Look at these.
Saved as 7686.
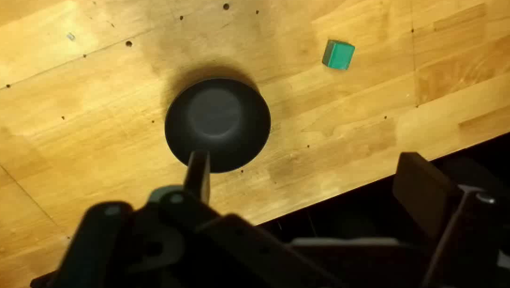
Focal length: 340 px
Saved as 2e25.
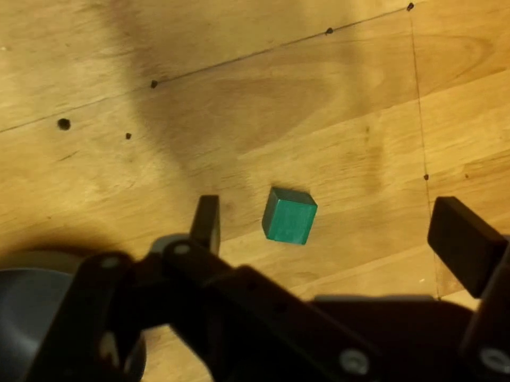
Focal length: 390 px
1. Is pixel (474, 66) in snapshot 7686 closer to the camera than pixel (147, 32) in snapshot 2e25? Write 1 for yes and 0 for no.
0
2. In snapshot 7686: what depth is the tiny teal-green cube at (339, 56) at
57 centimetres
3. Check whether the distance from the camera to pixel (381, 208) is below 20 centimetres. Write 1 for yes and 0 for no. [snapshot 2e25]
0
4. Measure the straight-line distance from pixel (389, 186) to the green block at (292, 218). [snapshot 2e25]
11 centimetres
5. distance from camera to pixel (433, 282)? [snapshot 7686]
7 centimetres
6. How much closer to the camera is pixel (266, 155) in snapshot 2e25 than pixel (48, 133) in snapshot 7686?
22 centimetres
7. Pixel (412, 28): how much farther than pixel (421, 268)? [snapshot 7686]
52 centimetres
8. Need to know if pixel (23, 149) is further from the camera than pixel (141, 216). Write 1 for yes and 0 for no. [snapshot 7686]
1
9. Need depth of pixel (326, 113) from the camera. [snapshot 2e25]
34 centimetres
